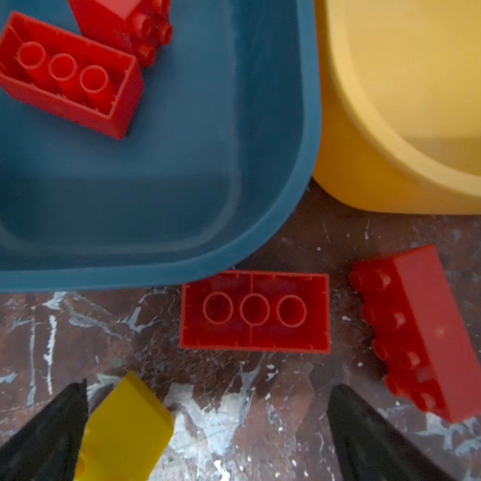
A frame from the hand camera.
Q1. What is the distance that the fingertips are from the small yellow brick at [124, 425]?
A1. The distance separating the small yellow brick at [124, 425] from the fingertips is 0.042 m.

